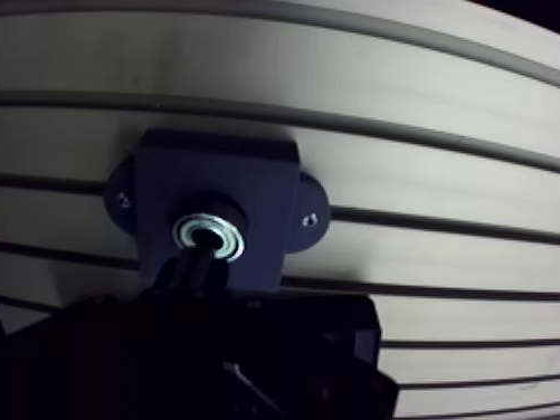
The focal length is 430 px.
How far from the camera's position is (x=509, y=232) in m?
0.246

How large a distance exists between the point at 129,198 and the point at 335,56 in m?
0.125

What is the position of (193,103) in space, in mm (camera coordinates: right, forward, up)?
(-42, 205, 53)

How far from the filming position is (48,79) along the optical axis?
0.188 m

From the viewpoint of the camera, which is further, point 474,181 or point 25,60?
point 474,181

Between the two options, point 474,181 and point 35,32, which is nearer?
point 35,32

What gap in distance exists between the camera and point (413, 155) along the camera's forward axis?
215 millimetres

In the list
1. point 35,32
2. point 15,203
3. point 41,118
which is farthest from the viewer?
point 15,203

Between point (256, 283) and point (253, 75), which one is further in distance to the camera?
point (256, 283)

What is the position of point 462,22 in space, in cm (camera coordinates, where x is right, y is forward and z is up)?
(8.8, 18.0, 9.1)

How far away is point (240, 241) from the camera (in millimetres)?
194

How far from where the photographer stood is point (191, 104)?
0.673 ft

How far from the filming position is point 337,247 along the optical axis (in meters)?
0.242

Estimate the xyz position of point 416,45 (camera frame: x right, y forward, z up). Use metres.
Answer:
(0.065, 0.188, 0.079)

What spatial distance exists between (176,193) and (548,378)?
371 mm

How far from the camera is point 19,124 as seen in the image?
0.198 metres

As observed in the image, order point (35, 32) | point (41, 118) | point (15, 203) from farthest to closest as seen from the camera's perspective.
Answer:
point (15, 203)
point (41, 118)
point (35, 32)

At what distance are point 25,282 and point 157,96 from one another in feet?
0.531

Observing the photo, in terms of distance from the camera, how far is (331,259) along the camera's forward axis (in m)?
0.247

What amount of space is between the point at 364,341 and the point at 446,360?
0.342 ft

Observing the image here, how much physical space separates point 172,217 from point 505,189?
0.606 feet

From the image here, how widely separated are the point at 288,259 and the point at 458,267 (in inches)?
4.26

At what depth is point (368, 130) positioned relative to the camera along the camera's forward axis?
0.214 metres
